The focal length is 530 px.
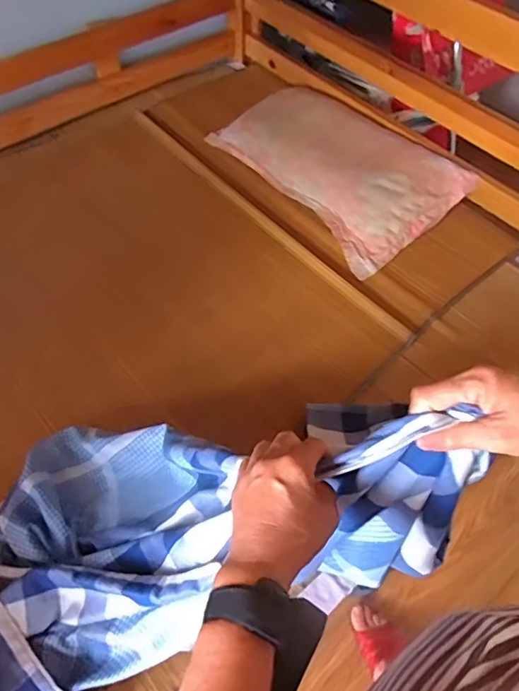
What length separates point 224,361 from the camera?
1.102m

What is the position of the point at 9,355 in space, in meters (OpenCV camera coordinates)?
(-0.524, 0.021, 1.113)

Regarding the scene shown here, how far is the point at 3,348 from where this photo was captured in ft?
3.669

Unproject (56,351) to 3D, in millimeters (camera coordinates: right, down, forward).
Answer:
(-432, 13, 1130)

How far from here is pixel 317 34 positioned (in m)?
1.372

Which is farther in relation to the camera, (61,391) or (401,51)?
(401,51)

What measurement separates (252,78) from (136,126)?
0.390 m

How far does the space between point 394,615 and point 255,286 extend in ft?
2.536

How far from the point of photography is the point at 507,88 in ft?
5.351

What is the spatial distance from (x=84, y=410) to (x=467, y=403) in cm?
86.7

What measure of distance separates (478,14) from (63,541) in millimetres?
1271

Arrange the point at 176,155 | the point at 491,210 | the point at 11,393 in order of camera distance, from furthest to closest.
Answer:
the point at 176,155 > the point at 491,210 > the point at 11,393

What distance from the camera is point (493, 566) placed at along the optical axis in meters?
1.212

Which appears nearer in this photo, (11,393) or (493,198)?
(11,393)

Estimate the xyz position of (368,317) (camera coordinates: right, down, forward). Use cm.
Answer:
(24.1, -6.2, 118.1)

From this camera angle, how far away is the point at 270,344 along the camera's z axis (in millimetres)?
1107

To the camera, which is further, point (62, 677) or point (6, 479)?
point (6, 479)

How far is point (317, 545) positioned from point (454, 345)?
34.02 inches

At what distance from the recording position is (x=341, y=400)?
3.532 ft

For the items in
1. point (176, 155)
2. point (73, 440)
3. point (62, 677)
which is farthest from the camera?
point (176, 155)

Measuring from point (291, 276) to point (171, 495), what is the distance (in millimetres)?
622

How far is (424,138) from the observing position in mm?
1369

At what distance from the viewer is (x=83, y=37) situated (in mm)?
1473
